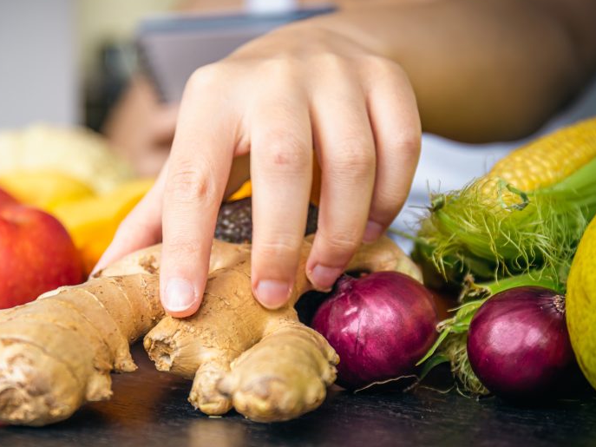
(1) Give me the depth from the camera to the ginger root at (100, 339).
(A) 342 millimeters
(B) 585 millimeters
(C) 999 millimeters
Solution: A
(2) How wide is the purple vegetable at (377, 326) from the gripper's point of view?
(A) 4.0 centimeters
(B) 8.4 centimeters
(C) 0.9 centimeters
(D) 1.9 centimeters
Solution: A
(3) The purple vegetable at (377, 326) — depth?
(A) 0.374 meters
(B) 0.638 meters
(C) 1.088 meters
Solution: A
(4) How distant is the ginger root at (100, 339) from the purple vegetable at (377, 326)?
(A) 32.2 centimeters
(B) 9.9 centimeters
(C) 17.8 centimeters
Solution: B
